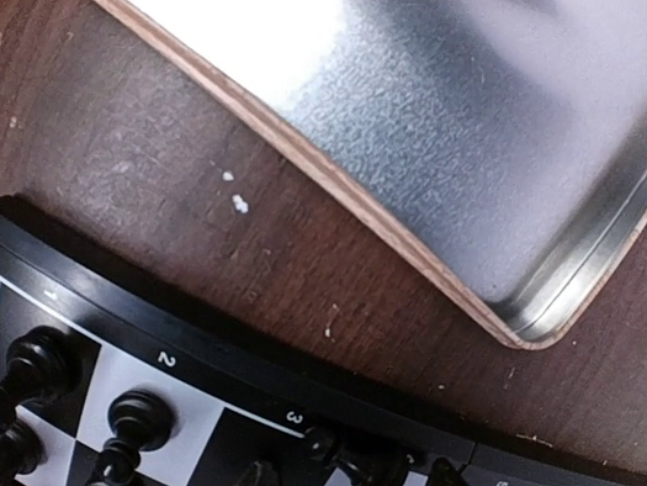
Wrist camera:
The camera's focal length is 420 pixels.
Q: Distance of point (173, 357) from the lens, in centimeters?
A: 8.6 centimeters
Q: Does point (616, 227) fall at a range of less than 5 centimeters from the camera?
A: No
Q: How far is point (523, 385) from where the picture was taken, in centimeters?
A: 11.1 centimeters
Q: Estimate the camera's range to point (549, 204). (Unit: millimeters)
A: 99 millimeters
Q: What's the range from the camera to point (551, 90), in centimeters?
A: 9.5 centimeters
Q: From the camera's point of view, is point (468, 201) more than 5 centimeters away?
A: Yes
